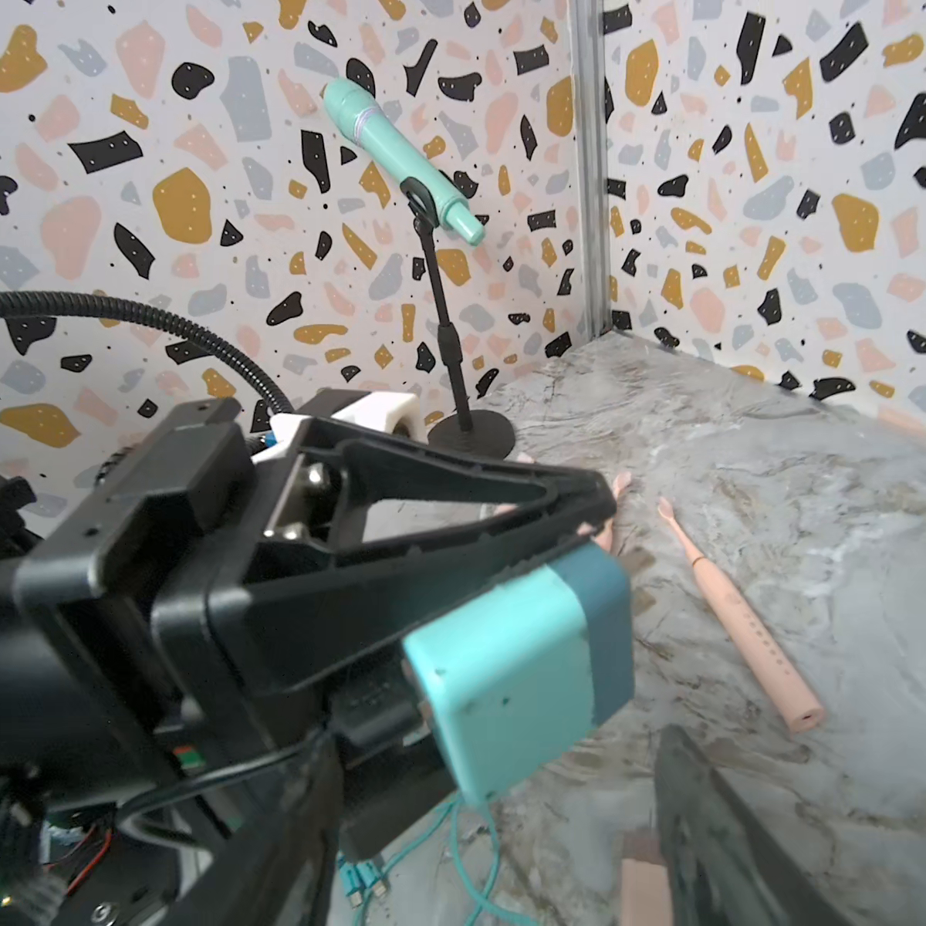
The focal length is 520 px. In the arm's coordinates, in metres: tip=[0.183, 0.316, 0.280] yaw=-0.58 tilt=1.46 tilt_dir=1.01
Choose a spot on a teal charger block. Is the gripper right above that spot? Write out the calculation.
Teal charger block: pixel (525, 670)
Spot straight below the gripper: (505, 757)
Error right in the image ≈ 0.006 m
Error up in the image ≈ 0.006 m
Image right, in the arm's axes = (cos(yaw), sin(yaw)) = (cos(-0.58), sin(-0.58)) = (0.836, -0.548)
Image up, in the arm's axes = (-sin(yaw), cos(yaw)) = (0.548, 0.836)
Move = error right × image right + error up × image up = 0.006 × (0.836, -0.548) + 0.006 × (0.548, 0.836) = (0.008, 0.002) m
Goal = tip + move = (0.183, 0.316) + (0.008, 0.002) = (0.191, 0.318) m
Distance to move = √(0.008² + 0.002²) = 0.008 m
Lined up (within 0.02 m)? 0.008 < 0.02, so yes
